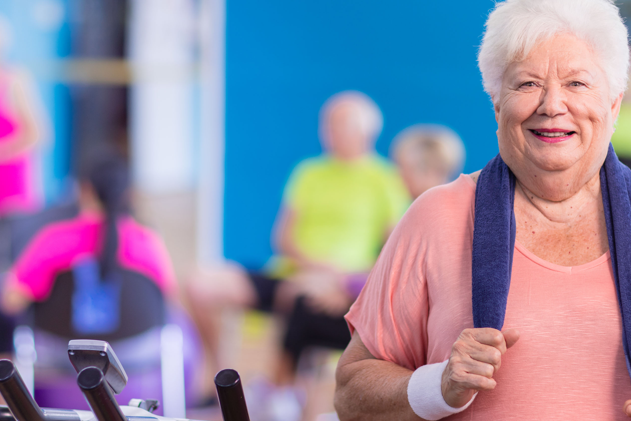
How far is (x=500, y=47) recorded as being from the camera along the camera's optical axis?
1436 millimetres

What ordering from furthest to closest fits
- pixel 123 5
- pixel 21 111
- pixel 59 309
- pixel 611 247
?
pixel 123 5 → pixel 21 111 → pixel 59 309 → pixel 611 247

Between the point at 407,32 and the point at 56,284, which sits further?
the point at 407,32

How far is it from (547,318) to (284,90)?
10.7 feet

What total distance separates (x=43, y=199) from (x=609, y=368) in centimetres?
792

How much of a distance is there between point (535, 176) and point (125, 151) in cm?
907

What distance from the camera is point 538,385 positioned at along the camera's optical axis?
140 cm

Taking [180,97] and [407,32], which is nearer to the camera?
[407,32]

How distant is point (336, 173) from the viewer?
157 inches

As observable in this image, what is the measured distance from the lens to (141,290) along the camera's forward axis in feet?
10.6

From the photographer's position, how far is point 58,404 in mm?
3317

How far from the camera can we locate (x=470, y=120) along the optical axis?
4.33m

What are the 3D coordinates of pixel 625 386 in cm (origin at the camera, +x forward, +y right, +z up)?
(138, 44, -25)

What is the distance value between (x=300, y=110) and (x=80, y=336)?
1805 mm

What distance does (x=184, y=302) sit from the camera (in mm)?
4475

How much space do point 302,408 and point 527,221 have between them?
2439mm

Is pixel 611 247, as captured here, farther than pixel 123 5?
No

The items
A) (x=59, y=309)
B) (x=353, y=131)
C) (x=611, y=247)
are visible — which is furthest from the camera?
(x=353, y=131)

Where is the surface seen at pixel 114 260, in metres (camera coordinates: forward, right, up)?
(3.17, -0.65, -0.16)

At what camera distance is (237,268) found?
13.0 feet

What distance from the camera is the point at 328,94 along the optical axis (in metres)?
4.53

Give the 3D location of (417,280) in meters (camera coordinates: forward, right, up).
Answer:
(1.48, 0.15, -0.11)

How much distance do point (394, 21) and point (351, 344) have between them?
3.03m
